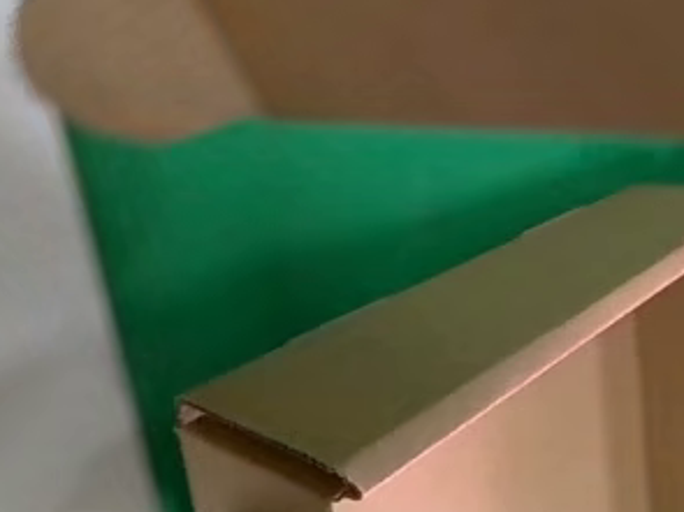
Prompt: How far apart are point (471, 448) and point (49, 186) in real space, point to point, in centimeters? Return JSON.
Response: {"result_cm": 13.8}

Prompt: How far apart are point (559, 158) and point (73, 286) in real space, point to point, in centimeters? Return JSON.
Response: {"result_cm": 14.9}

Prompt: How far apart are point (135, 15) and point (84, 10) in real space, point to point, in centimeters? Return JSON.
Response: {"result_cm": 1.0}

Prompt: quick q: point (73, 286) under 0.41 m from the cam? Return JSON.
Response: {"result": true}

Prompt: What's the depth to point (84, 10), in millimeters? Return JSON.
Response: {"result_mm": 197}

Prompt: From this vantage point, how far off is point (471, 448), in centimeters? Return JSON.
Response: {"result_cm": 26.8}

